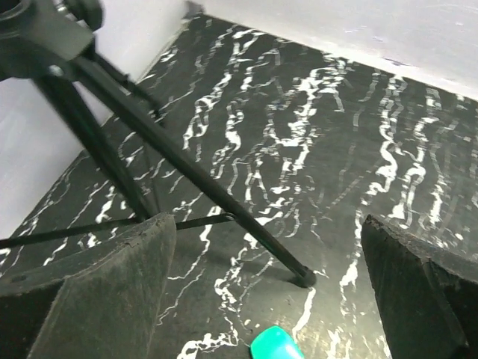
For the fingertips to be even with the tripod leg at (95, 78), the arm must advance 6 centimetres.
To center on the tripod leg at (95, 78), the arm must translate left.
